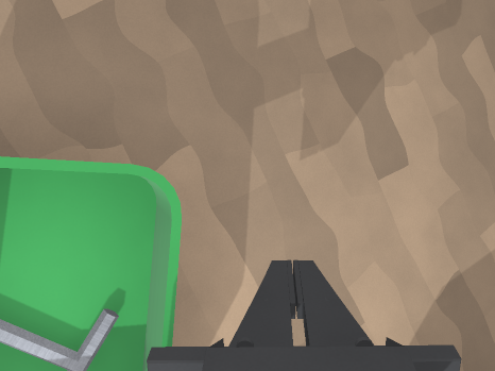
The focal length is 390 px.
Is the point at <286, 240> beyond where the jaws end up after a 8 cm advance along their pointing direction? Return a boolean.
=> false
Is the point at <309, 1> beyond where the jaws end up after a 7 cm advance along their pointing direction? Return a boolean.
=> true
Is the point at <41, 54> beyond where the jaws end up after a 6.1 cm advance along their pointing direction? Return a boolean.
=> false
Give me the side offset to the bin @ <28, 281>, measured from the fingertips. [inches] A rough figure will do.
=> 4 in to the left, roughly.
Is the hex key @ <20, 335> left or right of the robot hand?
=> That's left.
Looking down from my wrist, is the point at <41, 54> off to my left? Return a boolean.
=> true
